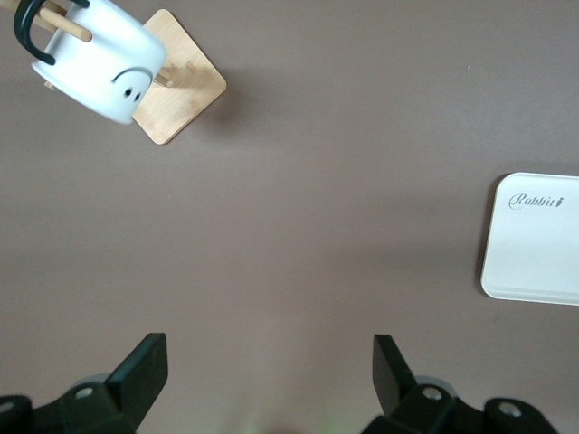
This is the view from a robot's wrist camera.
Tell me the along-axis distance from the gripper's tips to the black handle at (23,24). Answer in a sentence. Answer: In the pointing direction, the distance still to close between the jaws and the black handle at (23,24) is 13.5 cm.
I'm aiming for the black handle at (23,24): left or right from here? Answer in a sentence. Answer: To line up with the black handle at (23,24), the gripper must shift left.
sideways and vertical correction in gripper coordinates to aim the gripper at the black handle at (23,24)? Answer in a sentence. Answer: The sideways and vertical offset from the gripper's axis to the black handle at (23,24) is 20.7 cm left and 20.9 cm up.
